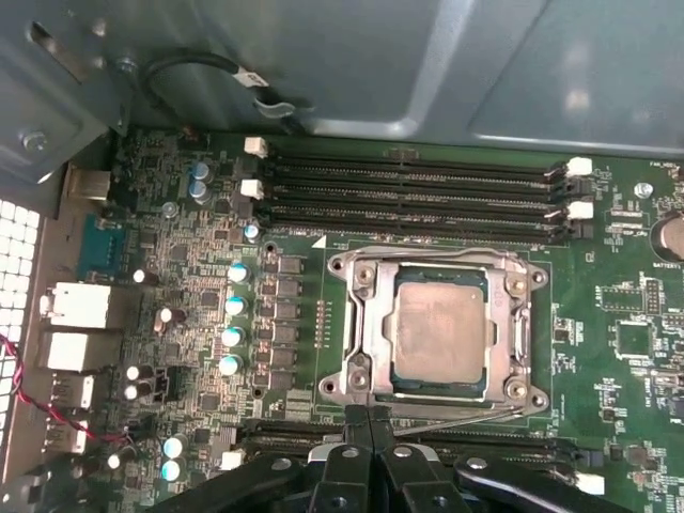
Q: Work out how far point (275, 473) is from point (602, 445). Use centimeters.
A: approx. 16.2 centimeters
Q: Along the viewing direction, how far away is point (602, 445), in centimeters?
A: approx. 18.7 centimeters
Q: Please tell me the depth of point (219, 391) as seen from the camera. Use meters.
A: approx. 0.190 meters
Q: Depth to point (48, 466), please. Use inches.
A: approx. 6.8 inches
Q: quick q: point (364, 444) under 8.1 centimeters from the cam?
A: no
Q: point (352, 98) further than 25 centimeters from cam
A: no
